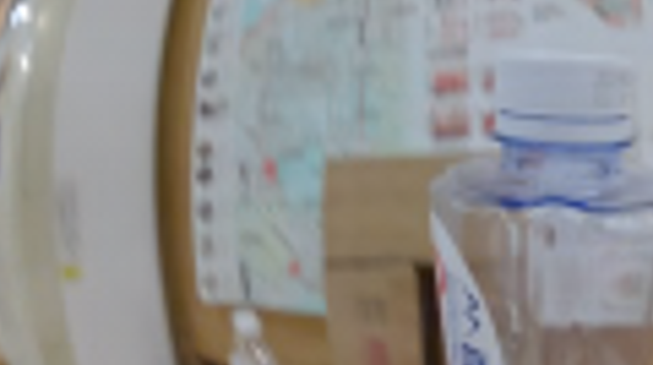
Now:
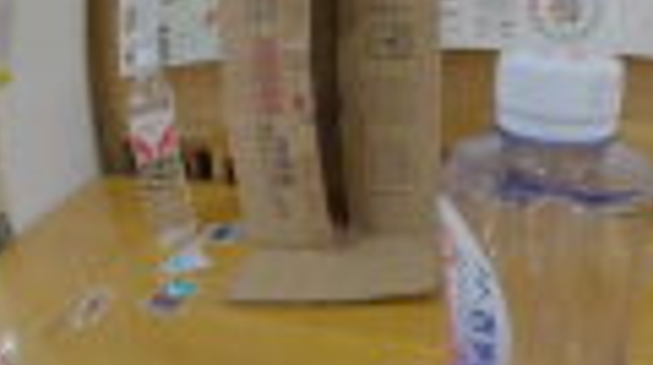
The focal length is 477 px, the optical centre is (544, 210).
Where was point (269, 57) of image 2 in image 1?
[382, 355]
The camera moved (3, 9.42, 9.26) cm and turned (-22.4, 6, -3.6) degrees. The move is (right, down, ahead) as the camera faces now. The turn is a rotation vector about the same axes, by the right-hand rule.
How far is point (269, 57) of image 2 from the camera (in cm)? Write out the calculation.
Match in image 1: (382, 355)
Lens distortion: too large to triangulate
Estimated depth ≈ 36.2 cm
